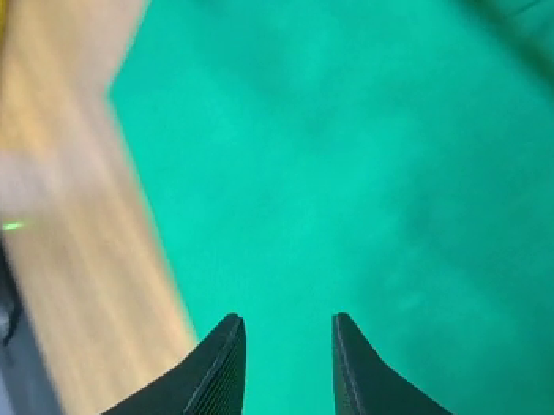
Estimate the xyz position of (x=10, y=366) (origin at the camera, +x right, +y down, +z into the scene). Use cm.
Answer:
(-25.1, 15.1, 59.0)

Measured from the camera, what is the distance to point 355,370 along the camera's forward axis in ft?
0.345

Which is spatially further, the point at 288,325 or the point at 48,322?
the point at 48,322

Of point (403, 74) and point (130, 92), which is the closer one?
point (403, 74)

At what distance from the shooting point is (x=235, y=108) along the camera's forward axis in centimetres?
26.4

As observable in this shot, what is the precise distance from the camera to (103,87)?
37.8cm

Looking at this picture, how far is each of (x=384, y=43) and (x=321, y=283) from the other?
8.8 cm

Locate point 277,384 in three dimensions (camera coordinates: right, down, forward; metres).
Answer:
(0.000, 0.074, 0.257)

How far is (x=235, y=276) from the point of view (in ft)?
0.898

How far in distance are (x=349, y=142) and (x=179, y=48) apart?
0.119m

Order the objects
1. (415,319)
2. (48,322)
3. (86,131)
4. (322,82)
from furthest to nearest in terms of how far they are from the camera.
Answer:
(48,322), (86,131), (322,82), (415,319)

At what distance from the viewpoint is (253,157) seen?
10.15 inches

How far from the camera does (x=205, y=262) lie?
11.49 inches

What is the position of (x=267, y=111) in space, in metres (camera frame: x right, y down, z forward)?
(-0.003, -0.037, 0.248)

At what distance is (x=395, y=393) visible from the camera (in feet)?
0.307

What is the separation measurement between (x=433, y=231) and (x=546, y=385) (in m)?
0.054

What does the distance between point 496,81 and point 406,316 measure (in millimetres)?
78

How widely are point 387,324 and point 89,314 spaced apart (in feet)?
0.904

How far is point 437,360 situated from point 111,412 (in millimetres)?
125

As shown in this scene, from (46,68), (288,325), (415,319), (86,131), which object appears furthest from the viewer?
(46,68)

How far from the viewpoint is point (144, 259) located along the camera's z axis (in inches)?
13.88

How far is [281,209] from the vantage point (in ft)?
0.811

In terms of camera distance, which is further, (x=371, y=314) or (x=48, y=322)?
(x=48, y=322)
